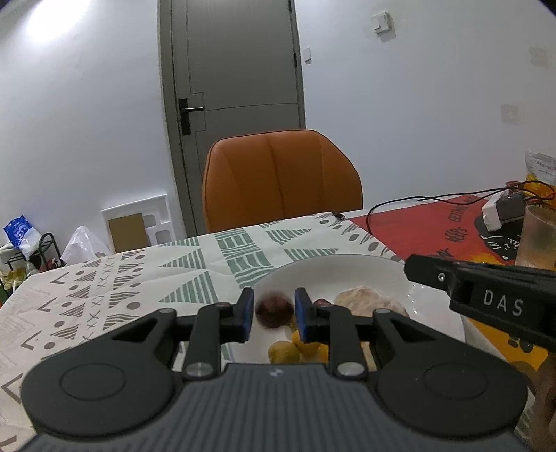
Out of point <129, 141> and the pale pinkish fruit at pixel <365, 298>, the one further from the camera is point <129, 141>.
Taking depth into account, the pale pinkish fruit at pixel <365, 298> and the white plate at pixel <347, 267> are 4 inches apart.
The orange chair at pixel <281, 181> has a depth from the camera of 30 inches.
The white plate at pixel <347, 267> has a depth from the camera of 11 inches.
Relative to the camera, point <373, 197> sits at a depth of 46 inches.
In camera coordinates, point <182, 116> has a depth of 54 inches.
